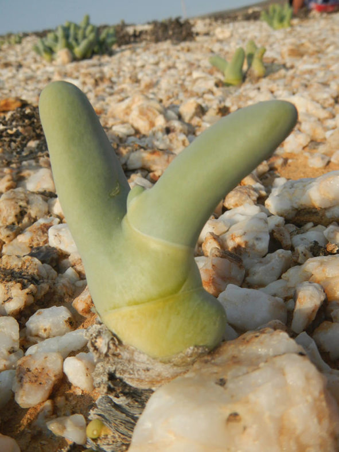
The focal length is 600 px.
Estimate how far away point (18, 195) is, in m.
0.320
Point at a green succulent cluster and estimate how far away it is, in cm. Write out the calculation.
Position in the image: (151, 219)
Opposite edges: (85, 96), (99, 434)
Size in pixels = √((99 - 85)² + (434 - 96)²) = 338 px
True size ≈ 10.1 cm
Distance = focal length · true size / size in pixels = 600 · 10.1 / 338 = 17.9 cm
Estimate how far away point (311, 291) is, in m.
0.218
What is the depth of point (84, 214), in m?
0.182
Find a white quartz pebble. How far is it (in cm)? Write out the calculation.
Position in the image: (250, 307)
Opposite edges: (219, 300), (286, 314)
Size in pixels = √((286 - 219)² + (314 - 300)²) = 68 px
True size ≈ 2.5 cm
Distance = focal length · true size / size in pixels = 600 · 2.5 / 68 = 22.1 cm
